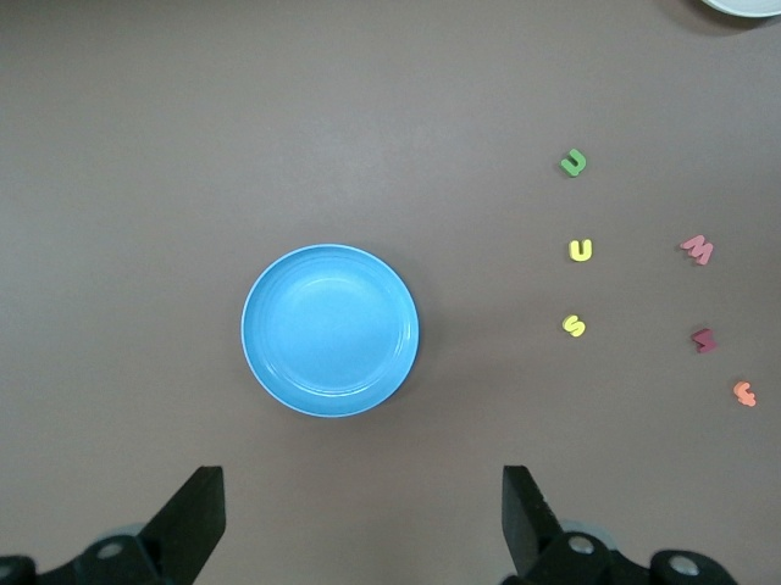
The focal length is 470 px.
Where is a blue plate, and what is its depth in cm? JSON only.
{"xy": [330, 319], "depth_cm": 54.3}
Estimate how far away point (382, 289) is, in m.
0.537
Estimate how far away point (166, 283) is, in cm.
54.1
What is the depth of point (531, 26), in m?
0.509
